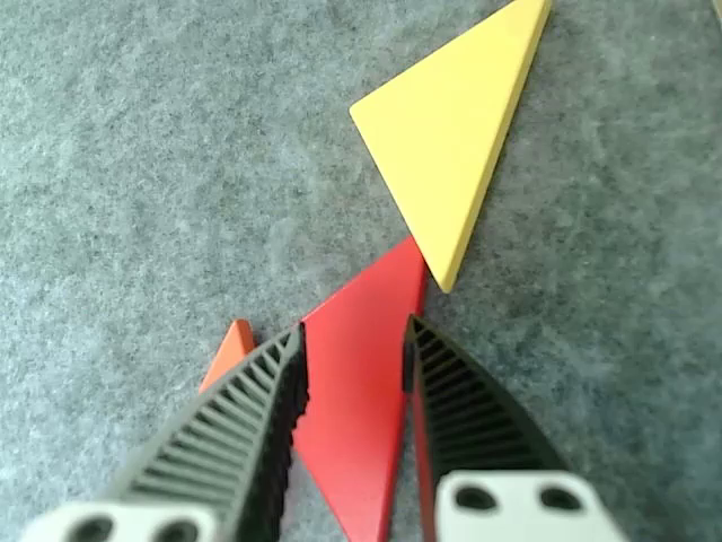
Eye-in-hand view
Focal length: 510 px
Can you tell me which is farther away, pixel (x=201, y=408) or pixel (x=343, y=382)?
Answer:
pixel (x=343, y=382)
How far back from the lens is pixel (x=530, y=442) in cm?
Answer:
8.6
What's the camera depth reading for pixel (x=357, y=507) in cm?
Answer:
14.0
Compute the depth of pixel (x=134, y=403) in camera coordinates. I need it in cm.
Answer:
17.6
